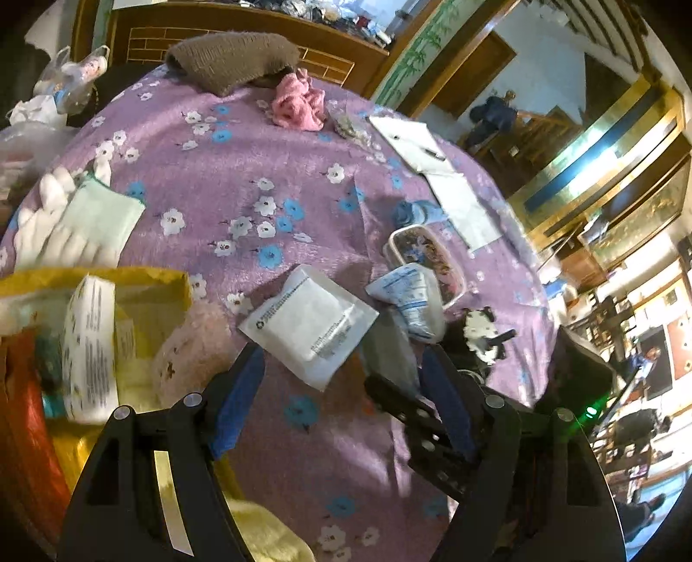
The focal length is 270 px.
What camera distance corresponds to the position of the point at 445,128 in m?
2.930

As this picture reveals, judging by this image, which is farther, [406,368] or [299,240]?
[299,240]

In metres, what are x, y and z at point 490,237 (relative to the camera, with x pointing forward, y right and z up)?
(0.454, 0.285, 0.087)

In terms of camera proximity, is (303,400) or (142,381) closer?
(142,381)

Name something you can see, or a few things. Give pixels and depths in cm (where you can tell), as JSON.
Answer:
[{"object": "pink plush", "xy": [190, 346]}, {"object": "yellow bag", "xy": [143, 281], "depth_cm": 12.7}, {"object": "white flat packet", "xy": [306, 324], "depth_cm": 18.6}, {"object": "blue-printed packet", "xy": [411, 299], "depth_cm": 22.3}]

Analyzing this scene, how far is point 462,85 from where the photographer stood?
3054 millimetres

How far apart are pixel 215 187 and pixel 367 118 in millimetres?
362

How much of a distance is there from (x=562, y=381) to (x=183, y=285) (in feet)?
0.752

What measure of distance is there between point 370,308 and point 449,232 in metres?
0.244

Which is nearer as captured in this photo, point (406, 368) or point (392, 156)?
point (406, 368)

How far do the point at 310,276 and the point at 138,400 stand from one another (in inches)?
6.08

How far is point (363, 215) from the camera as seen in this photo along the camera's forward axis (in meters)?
0.290

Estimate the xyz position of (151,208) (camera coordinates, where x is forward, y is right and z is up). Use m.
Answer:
(0.182, -0.166, 0.064)

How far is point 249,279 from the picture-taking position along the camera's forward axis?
7.88 inches

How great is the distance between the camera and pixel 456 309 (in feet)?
0.978

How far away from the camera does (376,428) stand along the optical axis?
0.625ft

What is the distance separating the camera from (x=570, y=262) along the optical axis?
197.9 centimetres

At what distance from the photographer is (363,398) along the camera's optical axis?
199 millimetres
